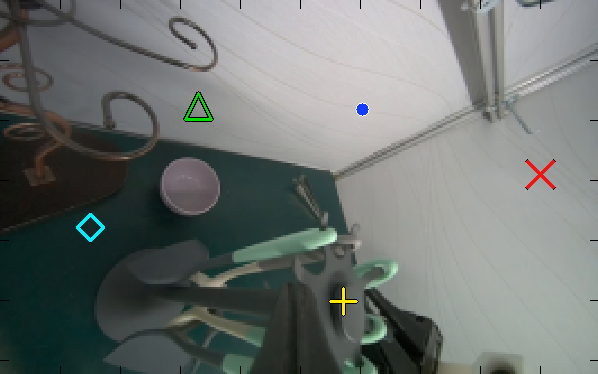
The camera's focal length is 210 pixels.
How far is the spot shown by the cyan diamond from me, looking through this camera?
It's roughly 349 mm from the lens.

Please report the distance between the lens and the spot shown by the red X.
Close to 558 mm.

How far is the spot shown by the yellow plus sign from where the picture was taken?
Estimated at 112 mm.

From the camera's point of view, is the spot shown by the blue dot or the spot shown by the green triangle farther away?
The farther one is the spot shown by the blue dot.

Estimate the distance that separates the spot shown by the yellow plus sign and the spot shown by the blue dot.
About 523 mm, straight-line.

